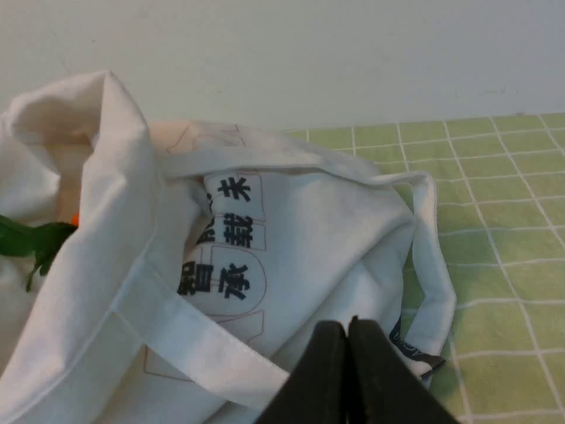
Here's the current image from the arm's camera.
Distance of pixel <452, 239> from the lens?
Looks like 42.6 cm.
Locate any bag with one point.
<295, 247>
